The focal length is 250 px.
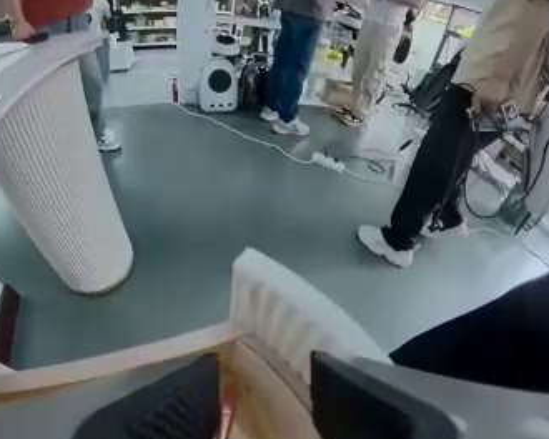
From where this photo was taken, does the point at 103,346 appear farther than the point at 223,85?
No

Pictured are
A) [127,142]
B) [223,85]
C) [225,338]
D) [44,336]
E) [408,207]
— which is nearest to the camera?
[225,338]

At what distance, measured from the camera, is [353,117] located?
2.399 metres

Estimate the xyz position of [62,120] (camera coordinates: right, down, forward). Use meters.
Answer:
(-0.455, -0.222, 0.429)

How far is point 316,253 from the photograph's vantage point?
1144mm

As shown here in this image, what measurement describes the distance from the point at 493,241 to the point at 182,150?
226.6 centimetres

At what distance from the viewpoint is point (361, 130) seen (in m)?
2.309

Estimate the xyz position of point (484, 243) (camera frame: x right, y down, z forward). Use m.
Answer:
(1.481, 0.150, 1.470)

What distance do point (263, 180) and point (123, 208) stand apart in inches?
30.22

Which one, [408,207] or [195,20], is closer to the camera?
[408,207]

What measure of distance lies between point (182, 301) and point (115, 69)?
4951 mm

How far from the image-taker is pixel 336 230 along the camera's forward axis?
4.190 ft

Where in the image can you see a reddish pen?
[223, 431]

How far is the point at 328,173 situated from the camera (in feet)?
5.358

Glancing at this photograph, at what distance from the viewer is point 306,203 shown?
137.6 cm

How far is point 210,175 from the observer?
1.399 m

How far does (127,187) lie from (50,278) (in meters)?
0.617

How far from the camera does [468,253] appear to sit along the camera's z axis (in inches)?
53.74
